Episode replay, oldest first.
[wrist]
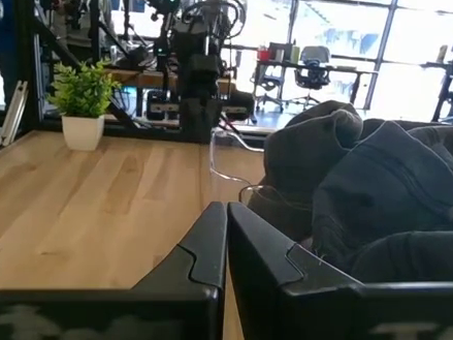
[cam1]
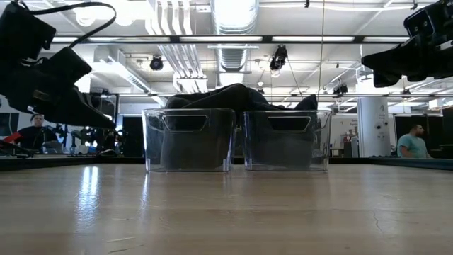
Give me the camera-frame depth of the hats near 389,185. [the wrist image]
In camera coordinates, the hats near 389,185 have a depth of 26.3 centimeters.

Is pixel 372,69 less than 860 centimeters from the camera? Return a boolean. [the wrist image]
True

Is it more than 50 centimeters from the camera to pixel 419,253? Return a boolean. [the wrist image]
False

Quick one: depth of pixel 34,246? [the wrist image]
Pixel 34,246 has a depth from the camera of 35.9 centimeters.

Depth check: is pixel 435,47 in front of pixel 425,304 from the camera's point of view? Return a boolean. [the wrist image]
False

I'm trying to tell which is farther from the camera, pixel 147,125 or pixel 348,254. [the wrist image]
Checking pixel 147,125 against pixel 348,254, the farther from the camera turns out to be pixel 147,125.

